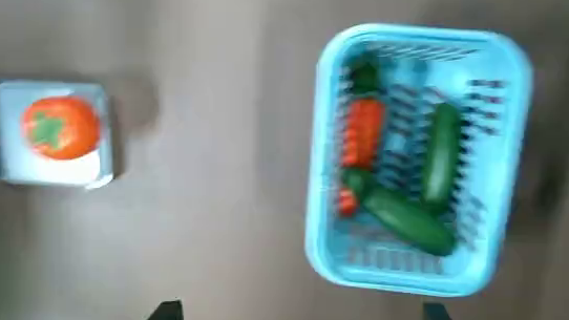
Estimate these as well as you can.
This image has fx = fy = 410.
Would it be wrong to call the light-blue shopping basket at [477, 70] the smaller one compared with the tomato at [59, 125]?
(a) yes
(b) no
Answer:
(a)
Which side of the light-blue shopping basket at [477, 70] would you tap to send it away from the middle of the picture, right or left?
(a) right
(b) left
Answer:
(b)
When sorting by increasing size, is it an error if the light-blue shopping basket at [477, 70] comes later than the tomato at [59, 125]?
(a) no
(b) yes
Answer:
(a)
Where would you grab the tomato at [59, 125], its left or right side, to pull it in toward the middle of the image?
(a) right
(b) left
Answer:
(a)
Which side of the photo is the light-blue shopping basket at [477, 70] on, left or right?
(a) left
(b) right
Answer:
(b)
